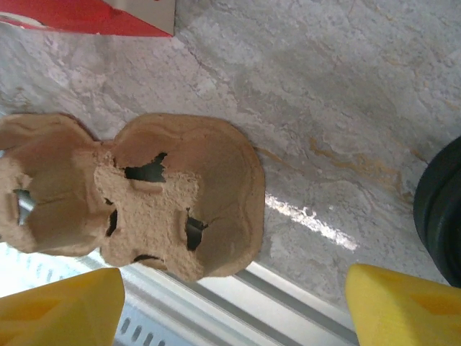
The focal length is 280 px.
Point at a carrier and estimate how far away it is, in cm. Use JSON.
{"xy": [144, 194], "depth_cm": 14.1}
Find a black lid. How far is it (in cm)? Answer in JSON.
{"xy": [441, 216], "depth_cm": 12.2}
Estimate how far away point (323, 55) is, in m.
0.147
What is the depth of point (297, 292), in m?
0.182
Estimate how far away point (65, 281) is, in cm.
8.0
